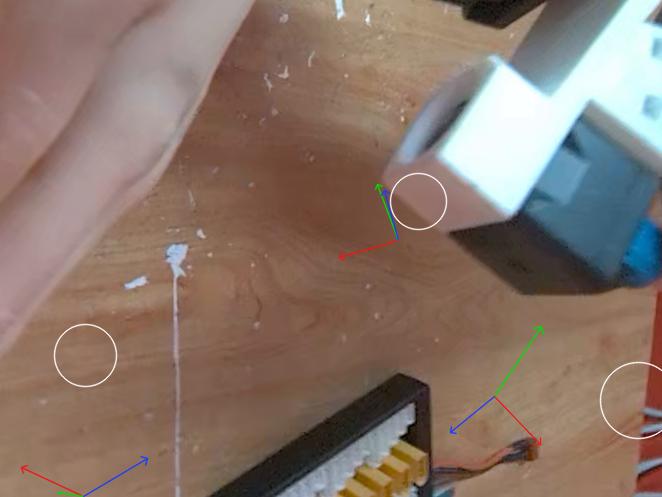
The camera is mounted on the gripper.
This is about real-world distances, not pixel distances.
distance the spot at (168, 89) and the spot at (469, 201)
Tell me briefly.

Around 6.7 cm.

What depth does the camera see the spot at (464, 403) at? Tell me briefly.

47.1 cm.

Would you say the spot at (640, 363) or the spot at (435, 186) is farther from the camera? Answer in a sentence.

The spot at (640, 363) lies farther out.

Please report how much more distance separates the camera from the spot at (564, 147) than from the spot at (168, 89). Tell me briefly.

by 3.3 cm

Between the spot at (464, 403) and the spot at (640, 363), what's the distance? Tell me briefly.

~31.1 cm

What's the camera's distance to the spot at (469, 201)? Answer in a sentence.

The spot at (469, 201) sits about 14.8 cm away.

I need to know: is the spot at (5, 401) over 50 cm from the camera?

nope

